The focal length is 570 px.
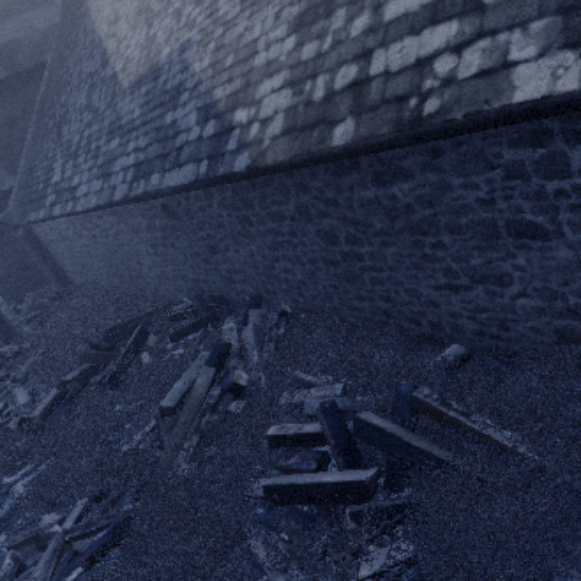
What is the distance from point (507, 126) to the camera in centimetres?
430

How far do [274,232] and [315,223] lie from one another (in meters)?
1.04

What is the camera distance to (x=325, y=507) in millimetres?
5352

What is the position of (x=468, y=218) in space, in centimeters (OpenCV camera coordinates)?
(170, -69, 516)

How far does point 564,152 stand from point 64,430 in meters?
9.02

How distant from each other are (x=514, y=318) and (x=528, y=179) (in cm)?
167

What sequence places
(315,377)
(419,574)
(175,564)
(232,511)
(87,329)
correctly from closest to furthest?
(419,574)
(175,564)
(232,511)
(315,377)
(87,329)

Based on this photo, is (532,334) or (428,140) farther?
(532,334)

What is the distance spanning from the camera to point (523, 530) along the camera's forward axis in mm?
3982

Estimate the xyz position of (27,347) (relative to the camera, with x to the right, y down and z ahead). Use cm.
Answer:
(-683, 147, 1585)

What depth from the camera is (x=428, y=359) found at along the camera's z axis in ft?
20.8

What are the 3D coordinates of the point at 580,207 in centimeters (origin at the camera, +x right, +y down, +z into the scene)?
(230, -66, 422)

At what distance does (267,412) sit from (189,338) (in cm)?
453

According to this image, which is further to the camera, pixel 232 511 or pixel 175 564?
pixel 232 511

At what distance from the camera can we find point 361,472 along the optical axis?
16.7 feet

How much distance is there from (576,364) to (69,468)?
696 cm

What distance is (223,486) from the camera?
20.0 feet

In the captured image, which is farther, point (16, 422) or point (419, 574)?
point (16, 422)

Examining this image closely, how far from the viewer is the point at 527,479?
14.3 feet

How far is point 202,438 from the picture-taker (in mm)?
7075

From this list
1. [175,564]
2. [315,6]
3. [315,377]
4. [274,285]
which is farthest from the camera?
[274,285]

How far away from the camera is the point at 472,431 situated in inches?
193

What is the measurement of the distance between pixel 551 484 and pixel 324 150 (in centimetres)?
375
